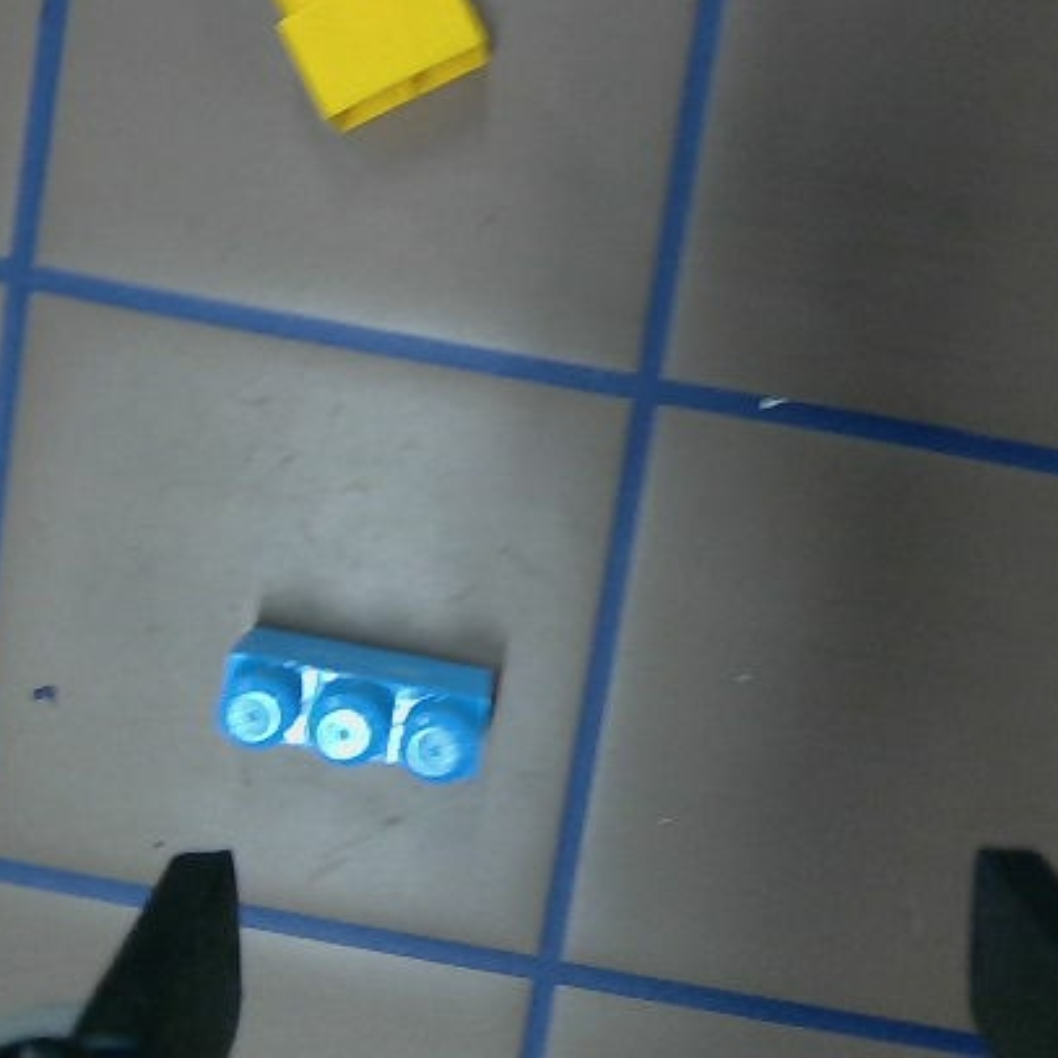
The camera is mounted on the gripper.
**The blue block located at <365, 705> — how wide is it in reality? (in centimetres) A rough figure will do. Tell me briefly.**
About 4 centimetres.

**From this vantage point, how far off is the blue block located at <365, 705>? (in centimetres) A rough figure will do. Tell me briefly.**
Maybe 43 centimetres.

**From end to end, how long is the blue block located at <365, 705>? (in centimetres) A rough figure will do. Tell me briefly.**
I'd put the blue block located at <365, 705> at 9 centimetres.

